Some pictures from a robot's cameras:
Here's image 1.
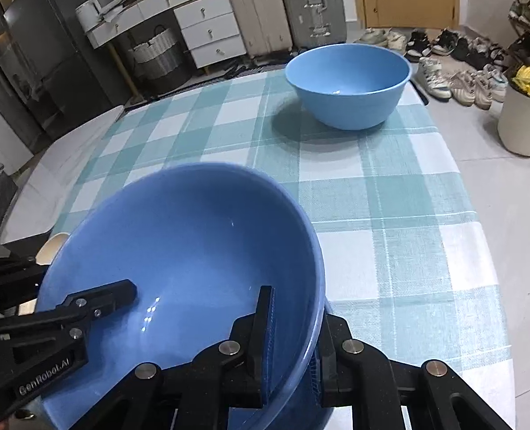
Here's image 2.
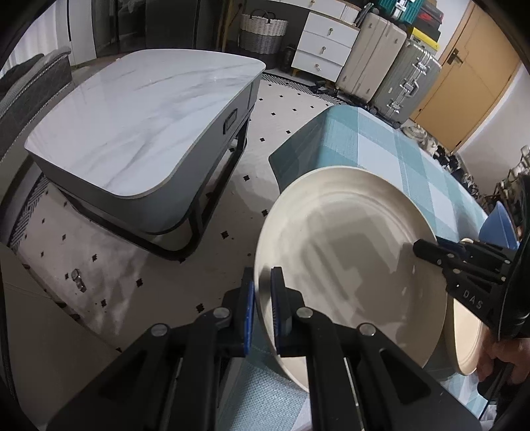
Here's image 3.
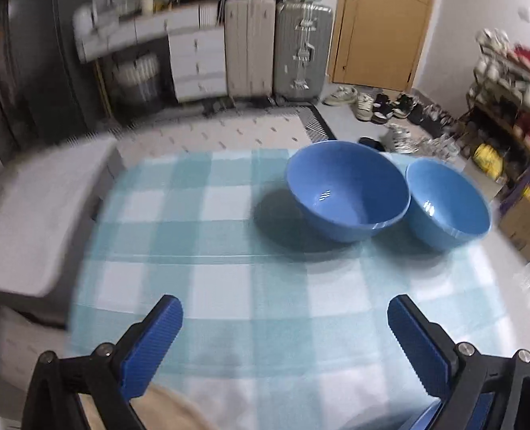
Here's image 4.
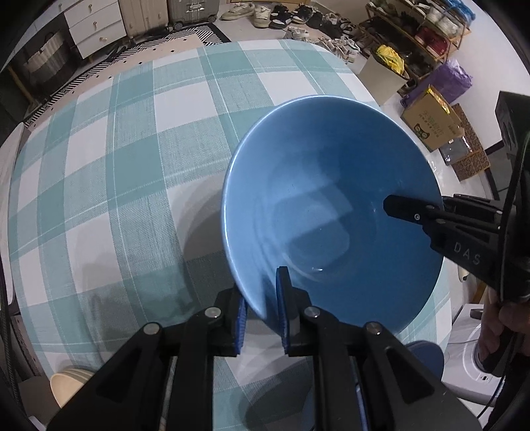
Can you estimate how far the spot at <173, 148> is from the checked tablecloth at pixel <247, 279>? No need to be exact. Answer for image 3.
114 cm

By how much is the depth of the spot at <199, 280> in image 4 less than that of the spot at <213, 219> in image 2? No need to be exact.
43 cm

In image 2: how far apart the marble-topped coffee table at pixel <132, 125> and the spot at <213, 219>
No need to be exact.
38 cm

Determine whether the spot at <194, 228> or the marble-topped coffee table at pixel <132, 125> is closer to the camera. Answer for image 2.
the marble-topped coffee table at pixel <132, 125>

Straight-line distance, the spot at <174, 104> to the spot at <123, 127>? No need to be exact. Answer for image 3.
40 cm

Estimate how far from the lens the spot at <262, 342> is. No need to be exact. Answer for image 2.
12 cm

